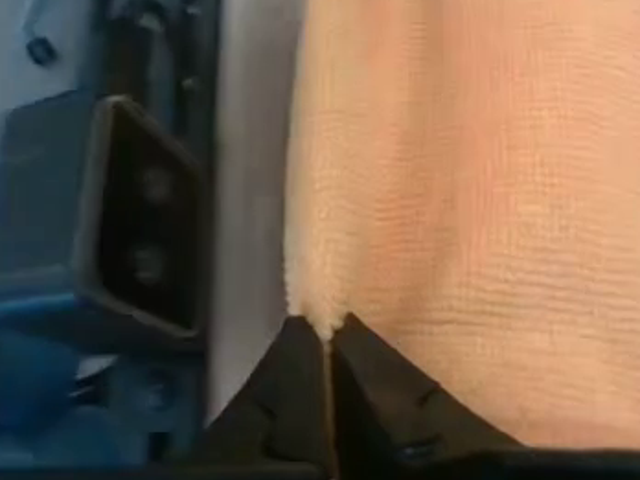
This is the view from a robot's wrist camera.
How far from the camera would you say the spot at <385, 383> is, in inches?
About 3.1 in from the camera.
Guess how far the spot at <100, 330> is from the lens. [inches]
Estimated at 4.5 in.
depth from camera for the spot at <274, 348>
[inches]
It's 3.5 in away.
